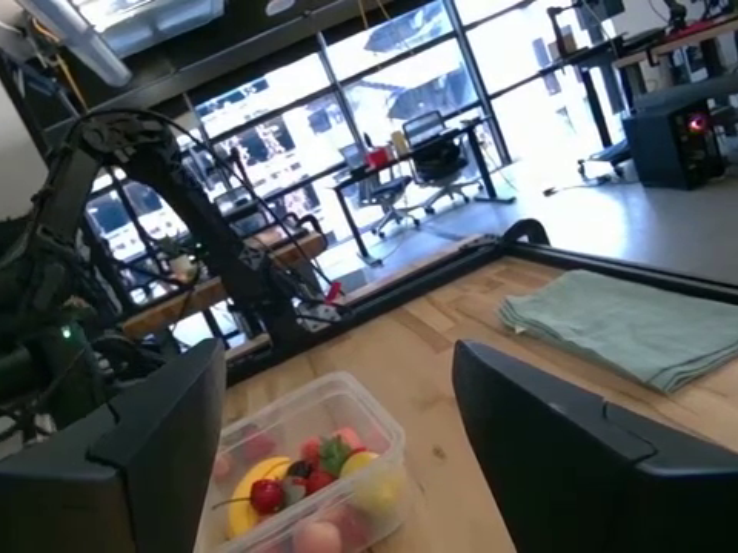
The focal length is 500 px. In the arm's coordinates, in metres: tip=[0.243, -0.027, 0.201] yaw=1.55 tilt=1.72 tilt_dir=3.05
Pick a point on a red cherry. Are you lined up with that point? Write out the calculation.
Red cherry: at (268, 490)
Where the gripper would land, going straight down: below the image
Offset right in the image ~ -0.117 m
Offset up in the image ~ 0.249 m
Image right, in the arm's axes = (cos(yaw), sin(yaw)) = (cos(1.55), sin(1.55)) = (0.021, 1.000)
Image up, in the arm's axes = (-sin(yaw), cos(yaw)) = (-1.000, 0.021)
Move = offset right * image right + offset up * image up = -0.117 * (0.021, 1.000) + 0.249 * (-1.000, 0.021) = (-0.251, -0.112) m
Target = tip + move = (0.243, -0.027) + (-0.251, -0.112) = (-0.008, -0.139) m
Distance to move = sqrt((-0.251)**2 + (-0.112)**2) = 0.275 m
Lined up (within 0.02 m)? 0.275 >= 0.02, so no
